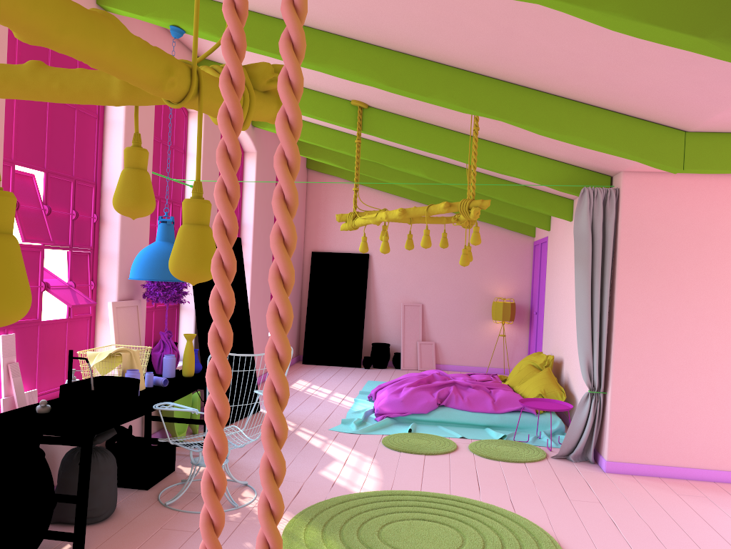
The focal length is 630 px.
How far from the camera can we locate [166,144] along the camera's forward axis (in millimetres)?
6832

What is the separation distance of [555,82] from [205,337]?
15.1ft

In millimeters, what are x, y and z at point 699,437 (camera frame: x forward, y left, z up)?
(6065, -3204, -1493)

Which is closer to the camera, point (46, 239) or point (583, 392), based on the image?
point (46, 239)

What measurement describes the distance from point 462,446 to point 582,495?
1615 mm

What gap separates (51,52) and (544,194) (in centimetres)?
607

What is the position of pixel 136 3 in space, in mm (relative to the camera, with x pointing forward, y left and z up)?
(4957, 1791, 2178)

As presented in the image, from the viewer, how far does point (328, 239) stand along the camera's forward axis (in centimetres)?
1261

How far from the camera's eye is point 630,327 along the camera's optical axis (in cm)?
613

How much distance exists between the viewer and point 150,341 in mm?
6698

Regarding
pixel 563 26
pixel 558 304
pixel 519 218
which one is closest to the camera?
pixel 563 26

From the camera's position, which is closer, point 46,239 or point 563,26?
point 563,26

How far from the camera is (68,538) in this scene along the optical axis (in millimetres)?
3939

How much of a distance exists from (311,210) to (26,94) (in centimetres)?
1126

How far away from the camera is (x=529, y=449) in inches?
267

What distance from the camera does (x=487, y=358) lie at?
12.2 meters

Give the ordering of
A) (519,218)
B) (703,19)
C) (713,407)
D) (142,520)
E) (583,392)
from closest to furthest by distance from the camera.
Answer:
(703,19) → (142,520) → (713,407) → (583,392) → (519,218)

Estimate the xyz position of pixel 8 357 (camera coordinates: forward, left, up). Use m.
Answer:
(4.46, 2.51, -0.53)

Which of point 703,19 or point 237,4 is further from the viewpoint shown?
point 703,19

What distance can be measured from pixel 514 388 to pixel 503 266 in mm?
4149

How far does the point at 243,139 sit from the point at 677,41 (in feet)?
23.5

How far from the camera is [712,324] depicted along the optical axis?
6.04 metres

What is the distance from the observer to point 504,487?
559 centimetres
